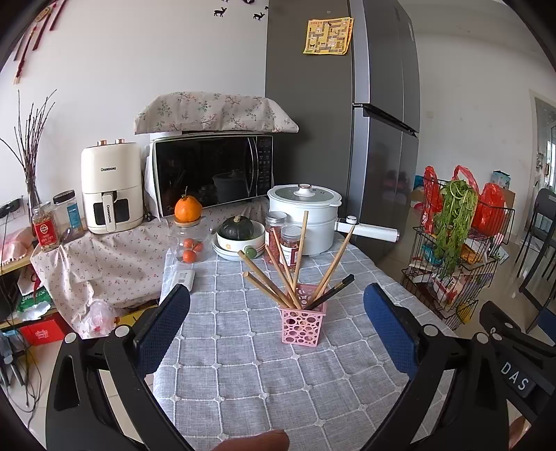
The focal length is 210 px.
Distance of point (135,376) from the lens (mm)? Return JSON. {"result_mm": 43}
quick check: point (420,338) or point (349,118) closer to cam? Return JSON. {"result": "point (420,338)"}
How far does the camera sit from point (309,375) (mm)? Return JSON. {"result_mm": 297}
depth check: point (419,302) beyond point (320,340)? Return JSON. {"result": true}
So how far away from us is point (236,330) in this picture (mm)? Return JSON. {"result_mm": 393}
Give me the direct distance from point (135,376) to point (419,302). I need it in mm. Return JSON. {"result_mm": 588}
